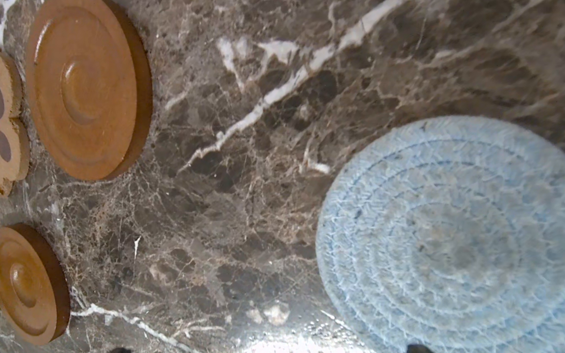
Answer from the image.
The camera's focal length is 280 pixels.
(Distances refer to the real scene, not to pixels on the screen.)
- pixel (561, 321) to pixel (157, 27) dist: 8.8in
- pixel (561, 321) camera distance: 4.1in
- farther-by pixel (172, 259) vs pixel (369, 151): 2.2in
- distance from pixel (339, 22) to pixel (172, 259): 6.2in
- pixel (339, 22) depth estimate: 5.0in
- 3D distance between pixel (487, 277) and pixel (369, 151): 2.6in
